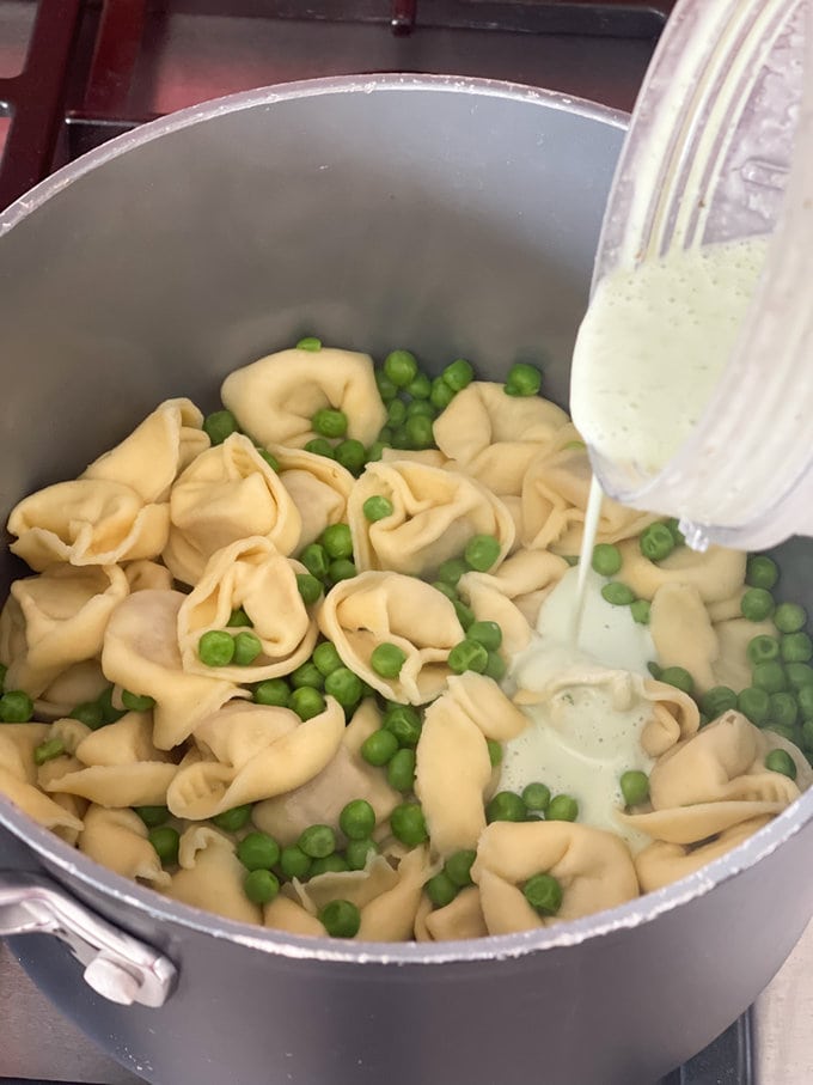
Prompt: How much distance lies between the surface at 167,236 and the single tortellini @ 254,757, point to point? Report lengths in centimeters.
Response: 13.1 cm.

Prompt: Tell me how far into the scene the single tortellini @ 254,757 sits, measured from the camera. Report lengths in centimeters.
Response: 46.8 cm.

Prompt: how far is the surface at 713,32 from the surface at 102,609 in real life
Report lengths in centimeters.
Response: 19.7 cm.

Prompt: the depth at the surface at 102,609? Report lengths in centimeters.
Response: 48.4 cm.

Prompt: Where along the depth axis is the surface at 588,158, counting from the camera? Report lengths in centimeters.
Response: 48.0 cm.

